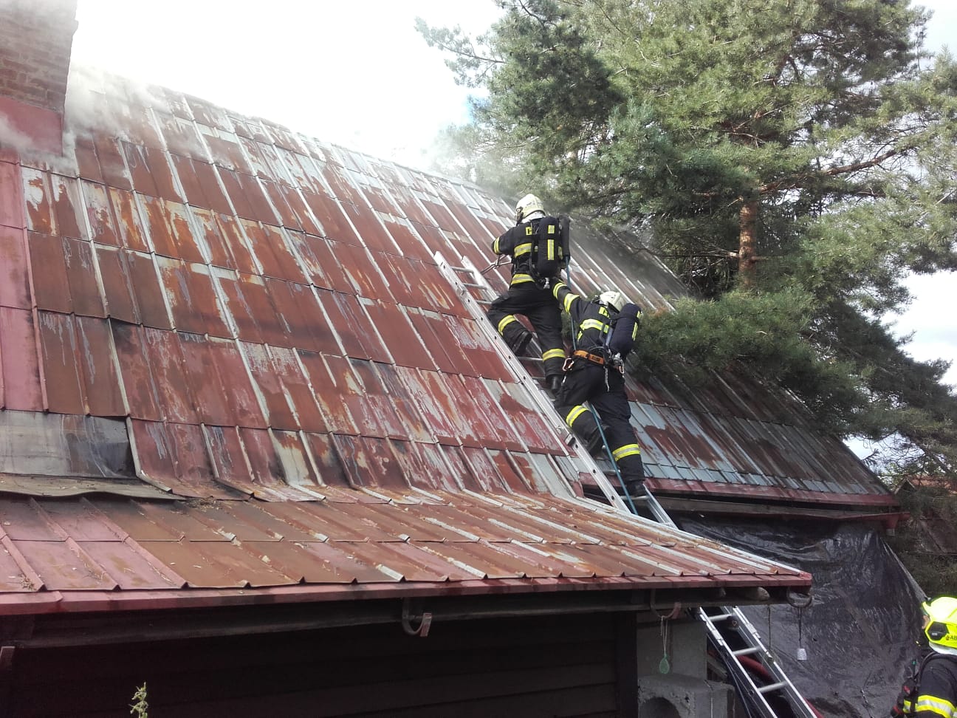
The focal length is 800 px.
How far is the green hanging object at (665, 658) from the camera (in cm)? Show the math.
Edge pixels: (664, 617), (664, 674)
Physical size ~ 36.0 cm
Size in the image = 674 - 617 = 57 px
Distance from the camera = focal length * physical size / size in the image = 800 * 36.0 / 57 = 505.3 cm
